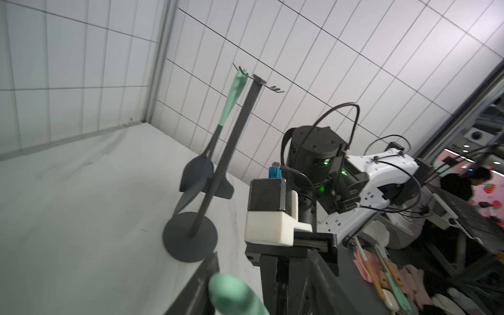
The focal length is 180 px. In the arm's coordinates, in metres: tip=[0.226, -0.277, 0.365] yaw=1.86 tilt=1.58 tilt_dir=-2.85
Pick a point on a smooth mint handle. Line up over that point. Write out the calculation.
Smooth mint handle: pixel (233, 299)
Where the gripper would land: below the image
Offset right in the image ≈ -0.012 m
Offset up in the image ≈ -0.018 m (measured in the arm's xy plane; from this camera angle, the point appears above the landing spot)
Image right, in the arm's axes = (cos(yaw), sin(yaw)) = (cos(1.86), sin(1.86)) = (-0.285, 0.958)
Image up, in the arm's axes = (-sin(yaw), cos(yaw)) = (-0.958, -0.285)
Move = offset right · image right + offset up · image up = -0.012 · (-0.285, 0.958) + (-0.018) · (-0.958, -0.285) = (0.021, -0.006) m
Target = tip + move = (0.226, -0.277) + (0.021, -0.006) = (0.247, -0.283) m
Length of the move = √(0.021² + (-0.006)²) = 0.022 m
Lined up already (within 0.02 m)? 0.022 ≥ 0.02, so no
